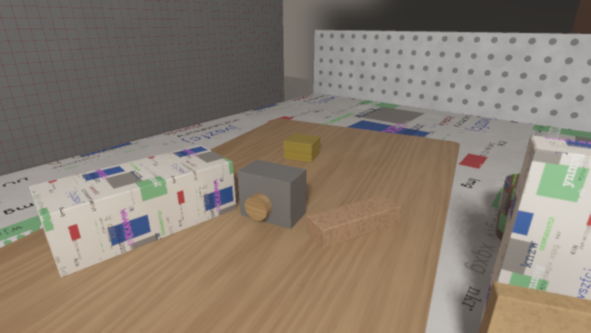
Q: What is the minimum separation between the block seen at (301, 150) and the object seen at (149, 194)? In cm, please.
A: 14.0cm
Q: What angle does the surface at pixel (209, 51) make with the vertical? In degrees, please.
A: 0°
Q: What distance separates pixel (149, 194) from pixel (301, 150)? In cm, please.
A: 25.1cm
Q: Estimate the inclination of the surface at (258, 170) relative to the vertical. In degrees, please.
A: 89°
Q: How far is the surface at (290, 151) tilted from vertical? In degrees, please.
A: 0°
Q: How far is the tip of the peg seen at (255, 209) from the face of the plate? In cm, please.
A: 1.1cm
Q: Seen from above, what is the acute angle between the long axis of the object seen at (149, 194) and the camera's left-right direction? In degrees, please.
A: 42°
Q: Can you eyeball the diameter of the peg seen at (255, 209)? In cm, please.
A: 2.6cm
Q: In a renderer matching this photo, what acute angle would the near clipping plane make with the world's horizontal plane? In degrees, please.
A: 67°
